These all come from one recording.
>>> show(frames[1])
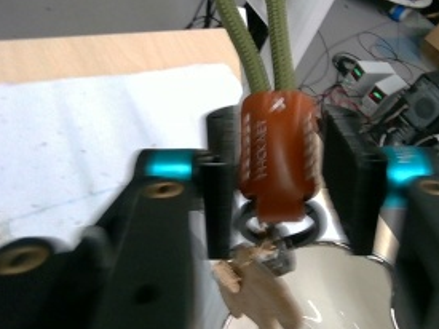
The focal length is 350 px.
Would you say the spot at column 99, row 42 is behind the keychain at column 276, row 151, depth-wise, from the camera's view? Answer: yes
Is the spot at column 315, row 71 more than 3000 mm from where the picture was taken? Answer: no
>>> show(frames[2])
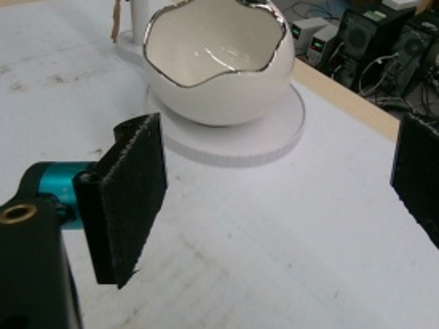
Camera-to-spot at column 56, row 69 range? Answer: around 390 mm
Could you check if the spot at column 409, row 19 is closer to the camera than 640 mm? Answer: no
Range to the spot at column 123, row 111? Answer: around 353 mm
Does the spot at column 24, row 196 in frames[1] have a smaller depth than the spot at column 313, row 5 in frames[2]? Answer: yes
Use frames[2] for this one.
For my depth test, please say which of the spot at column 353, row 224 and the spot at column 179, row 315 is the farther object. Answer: the spot at column 353, row 224
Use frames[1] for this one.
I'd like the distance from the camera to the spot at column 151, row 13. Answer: around 1611 mm
